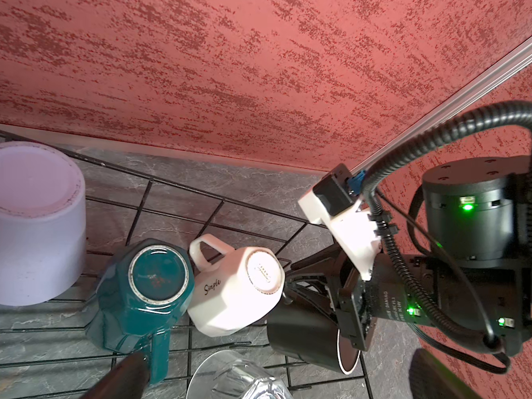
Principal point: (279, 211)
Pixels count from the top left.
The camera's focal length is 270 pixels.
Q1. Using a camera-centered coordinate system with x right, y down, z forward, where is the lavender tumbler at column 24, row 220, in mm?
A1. (-159, 4, 169)

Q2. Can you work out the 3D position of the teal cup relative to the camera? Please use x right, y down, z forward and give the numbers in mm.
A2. (-104, 63, 201)

